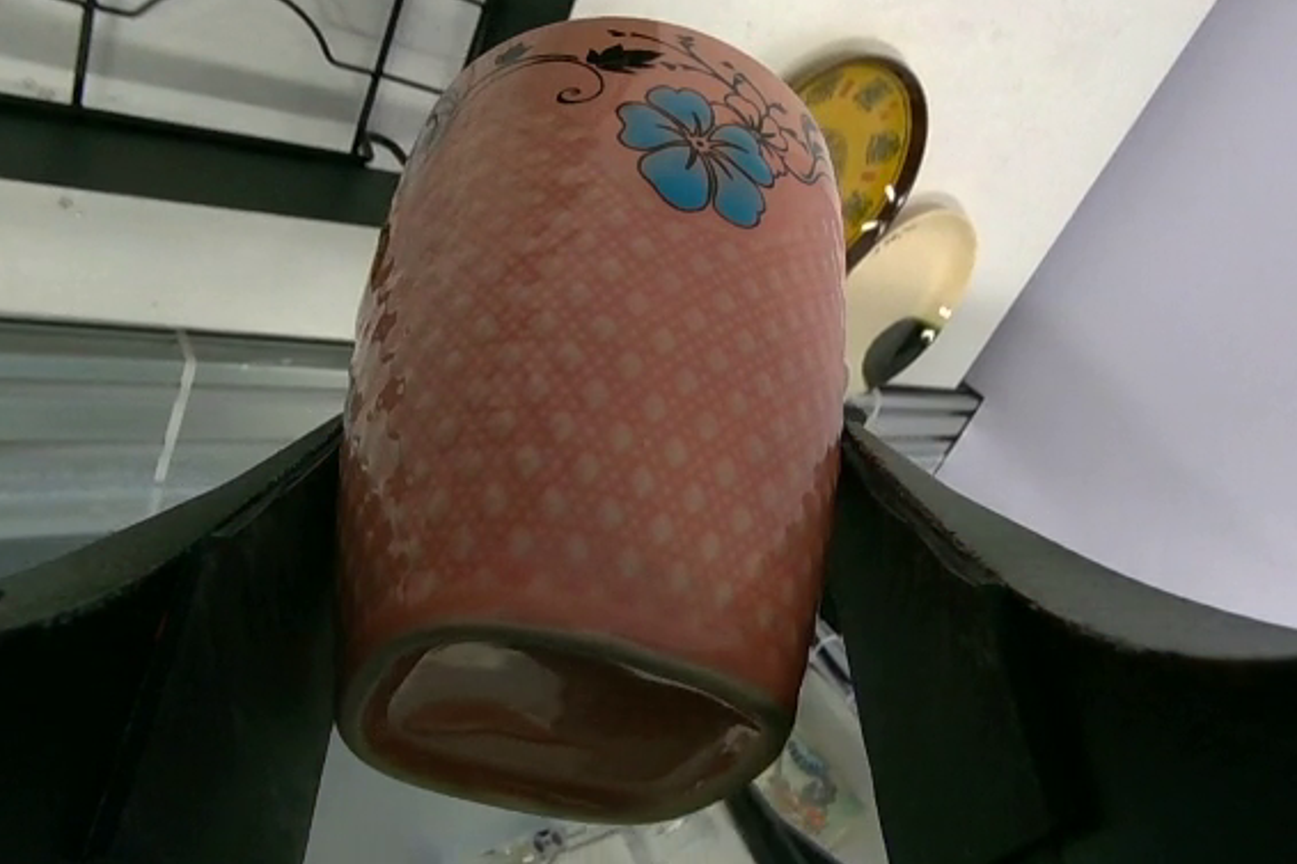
The yellow plate at x=862, y=97 and the mug at x=587, y=457 are 17.7 in apart.
The estimated width of the mug is 2.5 in.
The length of the mug is about 4.6 in.
